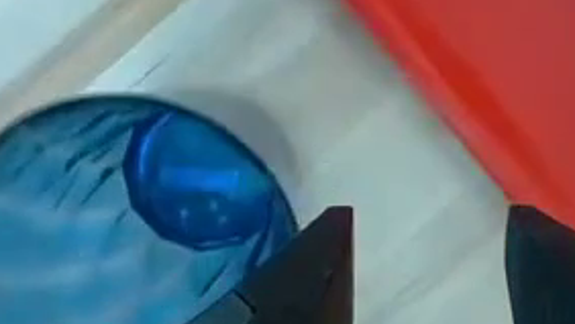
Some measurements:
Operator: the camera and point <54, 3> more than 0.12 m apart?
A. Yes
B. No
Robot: A. Yes
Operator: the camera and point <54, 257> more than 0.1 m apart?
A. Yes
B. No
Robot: A. Yes
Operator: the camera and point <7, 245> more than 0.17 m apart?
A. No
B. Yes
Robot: B. Yes
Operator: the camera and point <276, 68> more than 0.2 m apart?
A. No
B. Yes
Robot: B. Yes
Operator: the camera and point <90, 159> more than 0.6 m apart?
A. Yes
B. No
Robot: B. No
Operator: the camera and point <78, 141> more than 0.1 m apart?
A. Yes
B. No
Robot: A. Yes
